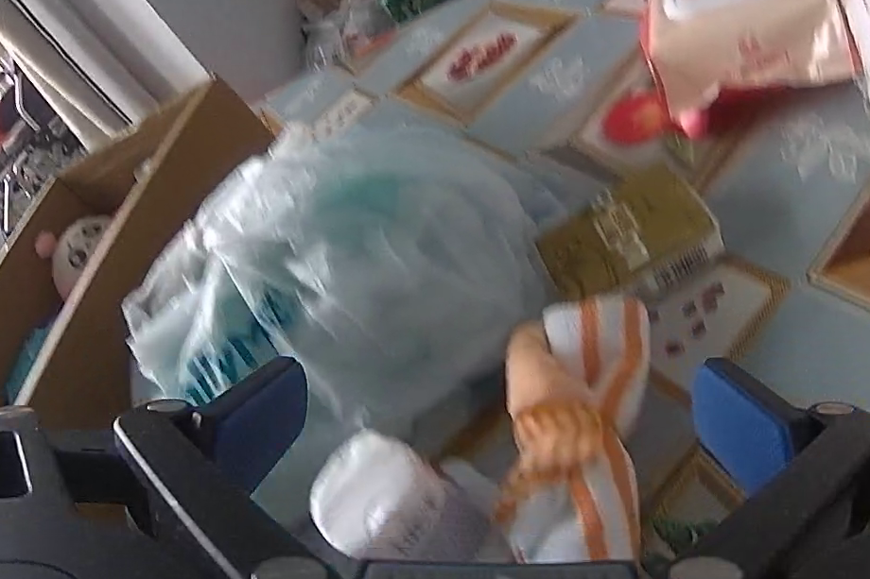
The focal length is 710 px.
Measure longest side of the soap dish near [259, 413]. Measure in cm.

no soap dish in view

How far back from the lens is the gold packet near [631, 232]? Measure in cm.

31.7

